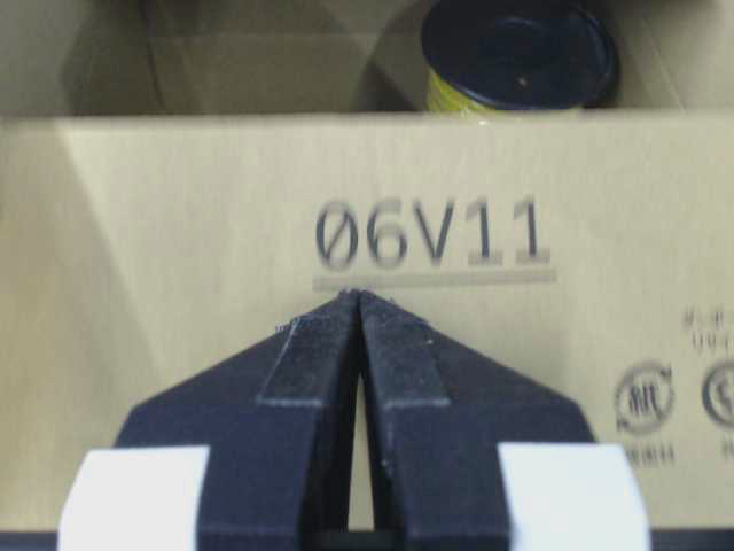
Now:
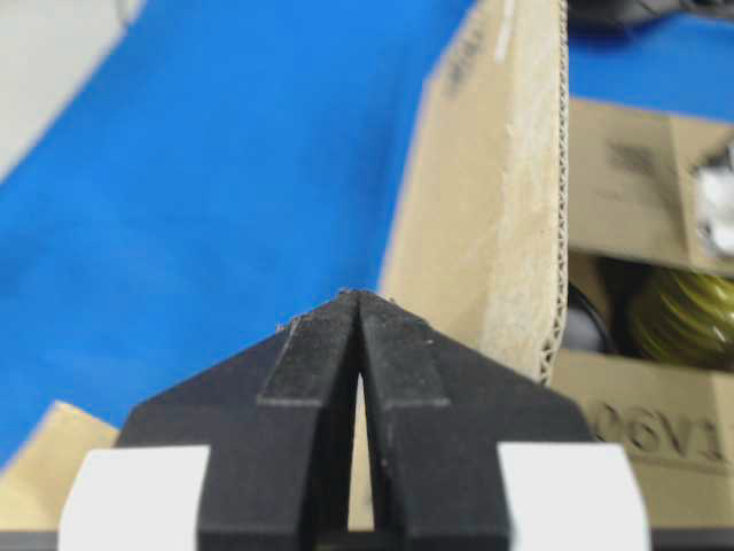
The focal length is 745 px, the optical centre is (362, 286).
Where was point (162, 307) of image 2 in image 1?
out of view
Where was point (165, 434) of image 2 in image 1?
on the gripper
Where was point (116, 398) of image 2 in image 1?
out of view
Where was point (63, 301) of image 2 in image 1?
out of view
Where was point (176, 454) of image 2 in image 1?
on the gripper
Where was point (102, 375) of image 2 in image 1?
out of view
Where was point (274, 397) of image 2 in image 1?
on the gripper
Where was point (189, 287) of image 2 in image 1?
out of view
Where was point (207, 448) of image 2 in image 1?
on the gripper
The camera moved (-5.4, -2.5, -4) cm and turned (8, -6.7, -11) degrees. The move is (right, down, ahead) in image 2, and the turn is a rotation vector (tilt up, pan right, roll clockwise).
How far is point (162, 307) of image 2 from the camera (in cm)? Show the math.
In image 1: out of view, so can't triangulate
Estimated depth ≈ 38.9 cm
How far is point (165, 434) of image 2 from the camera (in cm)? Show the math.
In image 1: it moves with the camera, so can't triangulate
Estimated depth ≈ 8.8 cm
